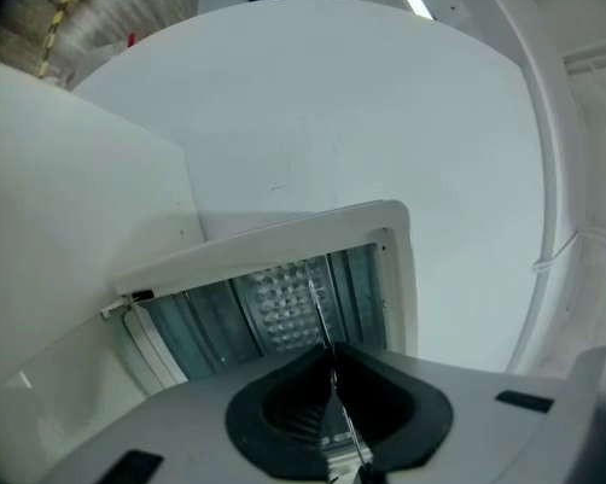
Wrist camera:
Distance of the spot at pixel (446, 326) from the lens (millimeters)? 447 mm.
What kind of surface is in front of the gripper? It is a plain, smooth white surface.
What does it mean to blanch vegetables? Briefly boil, then cool in ice water
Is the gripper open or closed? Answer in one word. Closed
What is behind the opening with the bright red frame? The frame around the opening is white, not red, and there are ridged and bumpy shiny panels inside it.
